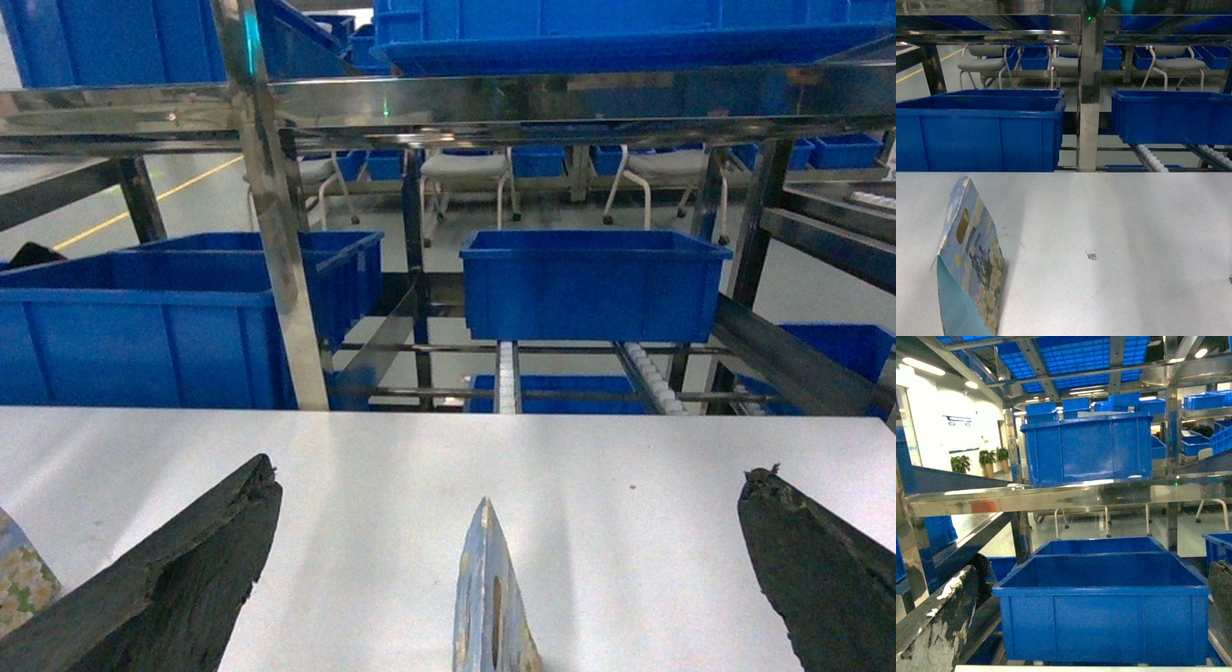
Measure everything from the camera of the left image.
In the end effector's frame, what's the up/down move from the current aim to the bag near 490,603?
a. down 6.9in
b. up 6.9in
a. down 6.9in
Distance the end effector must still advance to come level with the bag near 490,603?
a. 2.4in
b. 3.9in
b. 3.9in
